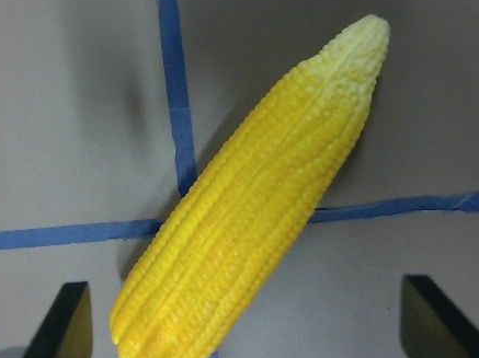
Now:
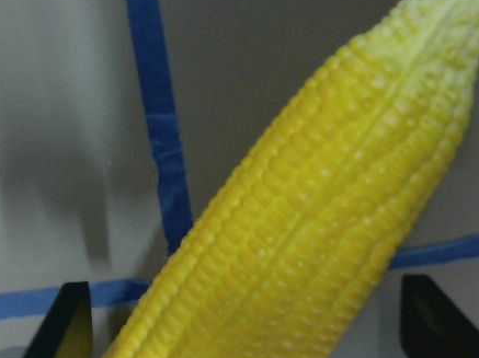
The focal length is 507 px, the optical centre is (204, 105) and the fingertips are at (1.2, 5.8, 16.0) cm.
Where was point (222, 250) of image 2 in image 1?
[213, 189]
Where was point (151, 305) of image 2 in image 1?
[169, 226]
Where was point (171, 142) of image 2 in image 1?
[185, 127]
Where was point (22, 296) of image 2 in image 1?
[80, 228]
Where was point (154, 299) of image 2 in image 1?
[170, 222]
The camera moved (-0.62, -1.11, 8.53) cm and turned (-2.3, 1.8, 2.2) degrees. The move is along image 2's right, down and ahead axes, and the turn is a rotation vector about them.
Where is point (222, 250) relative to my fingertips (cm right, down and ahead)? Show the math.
Match in image 1: (213, 189)
Lens distortion: small
Without the rotation = (213, 189) rotated by (2.3, -1.8, -2.2) degrees = (200, 168)
Shift in y = 168 − 250 = -82 px
Pixels from centre = 168 − 105 = 63 px
Depth = (focal length × move down − pixels from centre × move ahead) / shift = (507 × (-1.11) − 63 × 8.53) / (-82) = (-562.77 − 537.39) / (-82) = -1100.16 / (-82) = 13.4 cm
Right of the camera = (x − centre x) × depth / focal length = (222 − 204) × 13.4 / 507 = 0.5 cm
Down from the camera = (y − centre y) × depth / focal length = (250 − 105) × 13.4 / 507 = 3.8 cm
Offset = (right, down, depth) − fingertips = (0.5, 3.8, 13.4) − (1.2, 5.8, 16.0) = (-0.7, -2.0, -2.6) cm
Would the fingertips close on that exact spot? no
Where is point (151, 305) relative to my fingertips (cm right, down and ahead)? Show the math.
Match in image 1: (169, 226)
Lens distortion: small
Without the rotation = (169, 226) rotated by (2.3, -1.8, -2.2) degrees = (158, 207)
Shift in y = 207 − 305 = -98 px
Pixels from centre = 207 − 105 = 102 px
Depth = (focal length × move down − pixels from centre × move ahead) / shift = (507 × (-1.11) − 102 × 8.53) / (-98) = (-562.77 − 870.06) / (-98) = -1432.83 / (-98) = 14.6 cm
Right of the camera = (x − centre x) × depth / focal length = (151 − 204) × 14.6 / 507 = -1.5 cm
Down from the camera = (y − centre y) × depth / focal length = (305 − 105) × 14.6 / 507 = 5.8 cm
Offset = (right, down, depth) − fingertips = (-1.5, 5.8, 14.6) − (1.2, 5.8, 16.0) = (-2.7, 0.0, -1.4) cm
Would the fingertips close on that exact spot? maybe
